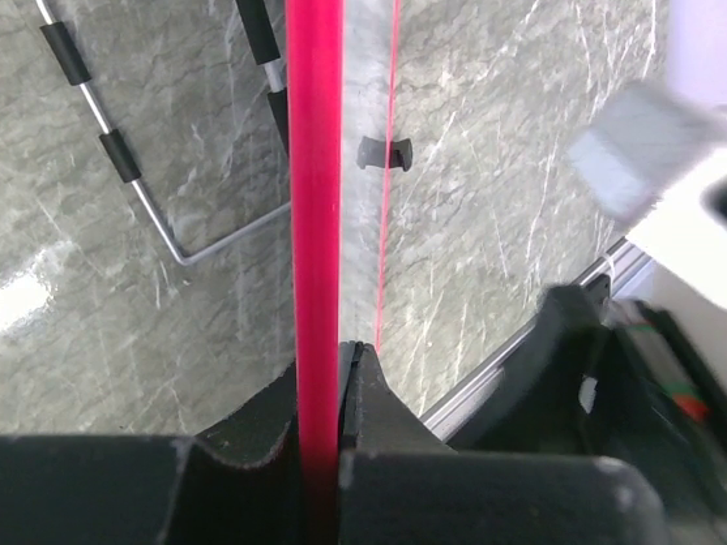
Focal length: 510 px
**Question:** the depth at the point at (8, 308)?
**Answer:** 25.8 centimetres

**Question:** For this image, determine the depth of the point at (95, 380).
**Answer:** 29.6 centimetres

**Question:** I'm checking: the point at (426, 14) further than 50 centimetres from the camera?
**Answer:** nope

**Question:** From this vantage point, how far off is the point at (601, 390)?
**Answer:** 14.6 centimetres

**Question:** The point at (478, 114) to the point at (601, 390), how far?
**Answer:** 33.0 centimetres

